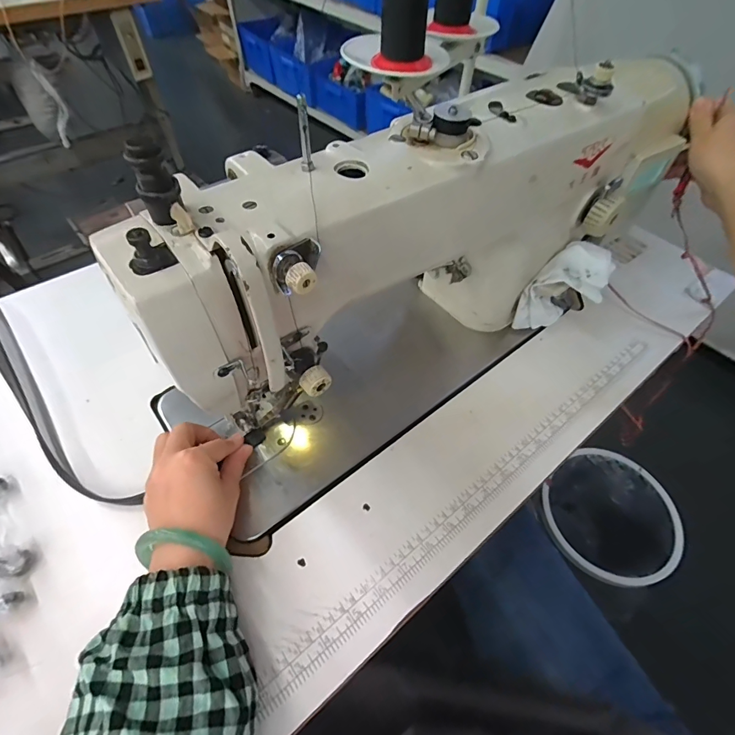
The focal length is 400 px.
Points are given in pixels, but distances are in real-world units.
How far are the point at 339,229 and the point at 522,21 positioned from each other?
130.6cm

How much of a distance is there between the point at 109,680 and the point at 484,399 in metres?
0.36

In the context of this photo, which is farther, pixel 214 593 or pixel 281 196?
pixel 214 593

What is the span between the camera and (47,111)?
1.16 m

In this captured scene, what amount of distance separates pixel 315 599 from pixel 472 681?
0.27 metres

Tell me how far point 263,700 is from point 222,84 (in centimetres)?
269.8

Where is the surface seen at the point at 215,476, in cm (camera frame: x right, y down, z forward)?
(-11.5, 8.2, 30.5)

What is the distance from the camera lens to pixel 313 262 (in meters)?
0.22

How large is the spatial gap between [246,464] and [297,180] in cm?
23.9

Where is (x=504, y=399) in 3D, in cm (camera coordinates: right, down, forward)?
(14.2, 3.3, 41.8)

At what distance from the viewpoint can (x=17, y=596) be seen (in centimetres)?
29.1

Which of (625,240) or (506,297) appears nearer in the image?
(506,297)

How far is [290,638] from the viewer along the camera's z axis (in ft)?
0.96

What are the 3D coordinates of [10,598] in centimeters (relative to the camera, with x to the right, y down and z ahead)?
(-25.4, 16.4, 28.7)

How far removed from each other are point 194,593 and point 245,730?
81mm

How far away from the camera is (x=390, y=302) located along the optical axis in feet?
1.58

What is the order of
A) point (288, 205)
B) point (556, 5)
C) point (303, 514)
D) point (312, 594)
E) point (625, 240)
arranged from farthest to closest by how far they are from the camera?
point (556, 5) > point (625, 240) > point (303, 514) > point (312, 594) > point (288, 205)

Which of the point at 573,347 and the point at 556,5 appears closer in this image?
the point at 573,347

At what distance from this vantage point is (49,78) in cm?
114.5

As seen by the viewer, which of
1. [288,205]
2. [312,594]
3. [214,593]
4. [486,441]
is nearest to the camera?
[288,205]

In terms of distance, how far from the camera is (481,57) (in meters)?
1.13

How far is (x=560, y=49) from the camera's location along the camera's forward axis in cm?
99.3

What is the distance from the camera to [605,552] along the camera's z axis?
1.01 m
